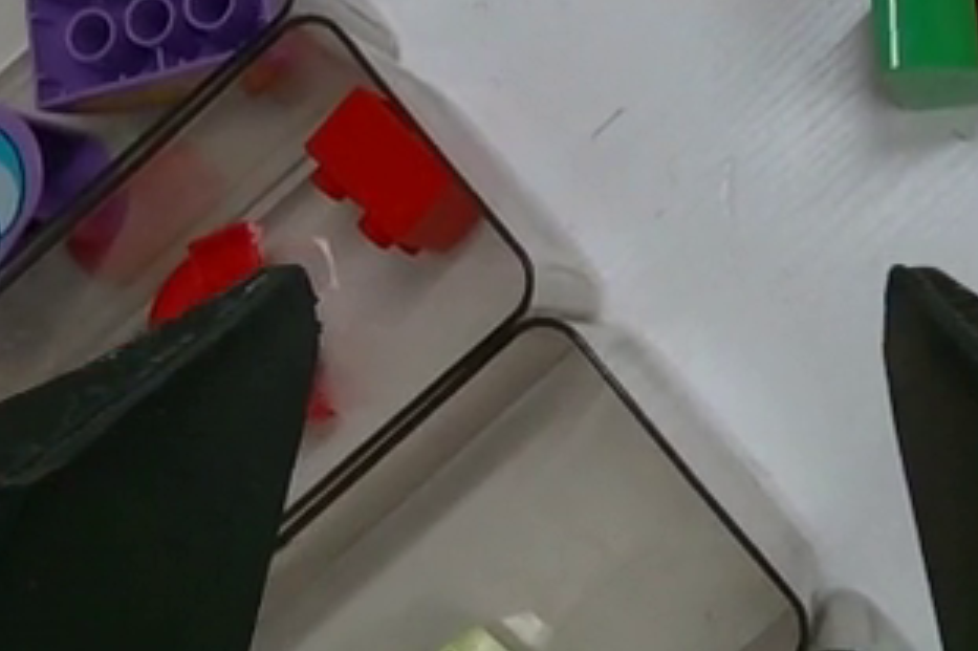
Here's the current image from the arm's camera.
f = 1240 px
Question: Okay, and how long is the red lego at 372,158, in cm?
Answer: ~4.2 cm

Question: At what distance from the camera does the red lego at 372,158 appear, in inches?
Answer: ~10.5 in

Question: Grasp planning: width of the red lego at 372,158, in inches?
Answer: ~0.8 in

